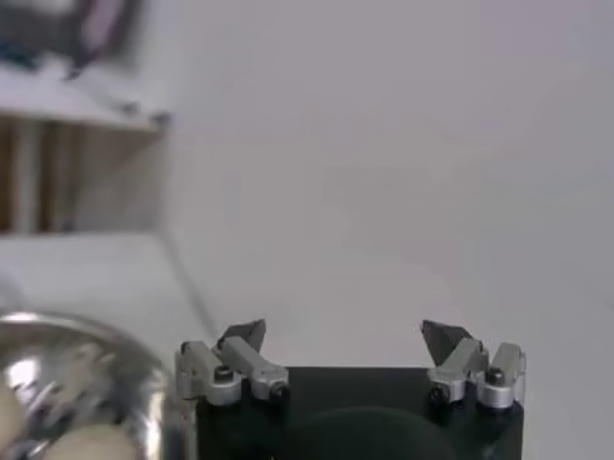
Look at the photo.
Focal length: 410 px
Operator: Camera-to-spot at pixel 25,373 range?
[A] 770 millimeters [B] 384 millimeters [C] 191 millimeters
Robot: B
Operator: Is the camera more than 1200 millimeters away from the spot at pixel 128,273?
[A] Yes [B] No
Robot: B
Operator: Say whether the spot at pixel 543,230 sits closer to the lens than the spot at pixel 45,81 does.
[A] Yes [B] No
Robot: A
